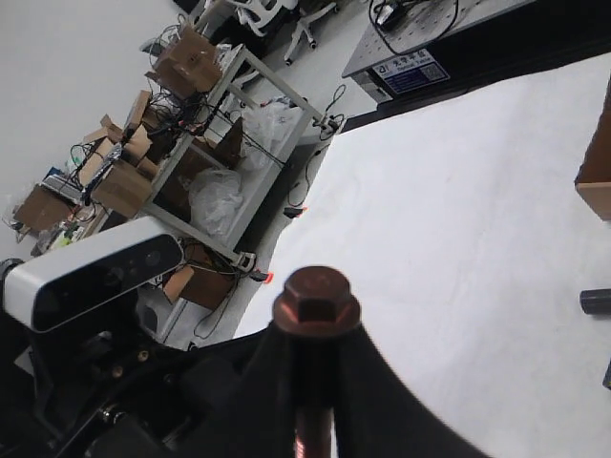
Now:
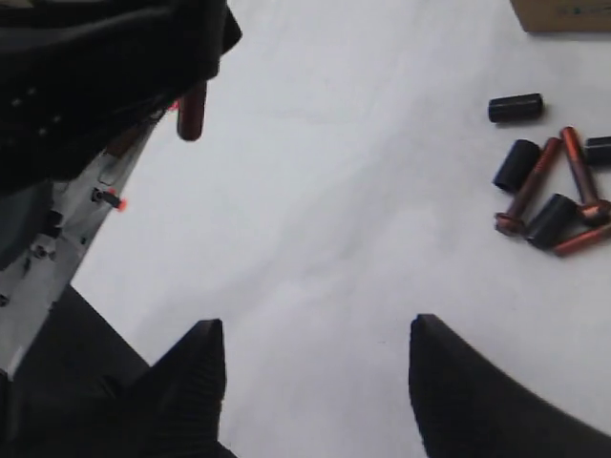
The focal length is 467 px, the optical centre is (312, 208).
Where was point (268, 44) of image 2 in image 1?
[353, 221]
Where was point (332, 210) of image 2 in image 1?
[425, 397]
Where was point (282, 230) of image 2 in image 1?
hidden
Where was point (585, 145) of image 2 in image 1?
out of view
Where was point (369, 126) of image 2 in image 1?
[457, 307]
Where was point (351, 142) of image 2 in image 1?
[440, 323]
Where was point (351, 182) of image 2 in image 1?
[443, 367]
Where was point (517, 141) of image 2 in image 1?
out of view
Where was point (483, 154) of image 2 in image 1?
[583, 346]
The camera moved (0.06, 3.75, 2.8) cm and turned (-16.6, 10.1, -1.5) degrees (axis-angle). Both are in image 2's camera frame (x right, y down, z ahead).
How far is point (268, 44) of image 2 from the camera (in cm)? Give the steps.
Match in image 1: (353, 221)
Lens distortion: small
Corrected for the turn = (353, 221) rotated by (16.6, -10.1, 1.5) degrees = (271, 82)
Shift in y = 82 - 44 = 38 px
Pixels from centre = 82 - 208 = -126 px
Depth = (focal length * move down - pixels from centre * move ahead) / shift = (467 * 3.75 - (-126) * 2.8) / 38 = (1751.25 - (-352.8)) / 38 = 2104.05 / 38 = 55.4 cm
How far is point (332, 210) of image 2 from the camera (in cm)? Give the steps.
Match in image 1: (425, 397)
Lens distortion: small
Corrected for the turn = (425, 397) rotated by (16.6, -10.1, 1.5) degrees = (333, 251)
Shift in y = 251 - 210 = 41 px
Pixels from centre = 251 - 208 = 43 px
Depth = (focal length * move down - pixels from centre * move ahead) / shift = (467 * 3.75 - 43 * 2.8) / 41 = (1751.25 - 120.4) / 41 = 1630.85 / 41 = 39.8 cm
